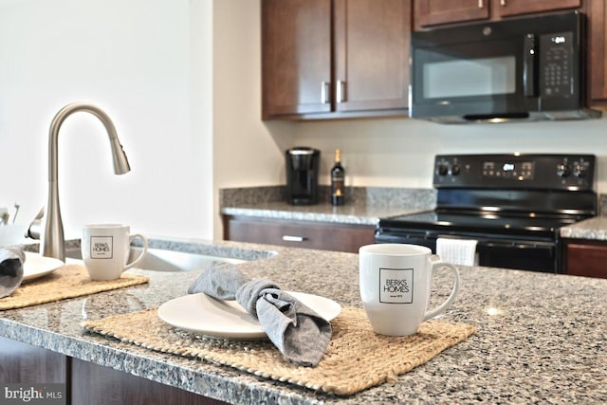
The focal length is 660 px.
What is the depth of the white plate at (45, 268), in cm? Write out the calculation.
Opposite edges: (23, 264), (63, 264)
Physical span ≈ 8.3 cm
Span in pixels = 63 - 23 = 40 px
Distance = focal length * physical span / span in pixels = 660 * 8.3 / 40 = 137.0 cm
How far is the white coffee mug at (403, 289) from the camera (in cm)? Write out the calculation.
Opposite edges: (358, 289), (459, 289)
Physical span ≈ 13.1 cm
Span in pixels = 459 - 358 = 101 px
Distance = focal length * physical span / span in pixels = 660 * 13.1 / 101 = 85.6 cm
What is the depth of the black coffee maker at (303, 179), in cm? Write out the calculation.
Opposite edges: (302, 146), (302, 205)
Physical span ≈ 32.8 cm
Span in pixels = 205 - 146 = 59 px
Distance = focal length * physical span / span in pixels = 660 * 32.8 / 59 = 366.9 cm
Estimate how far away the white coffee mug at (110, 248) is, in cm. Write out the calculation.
Opposite edges: (80, 247), (148, 247)
Physical span ≈ 13.2 cm
Span in pixels = 148 - 80 = 68 px
Distance = focal length * physical span / span in pixels = 660 * 13.2 / 68 = 128.1 cm
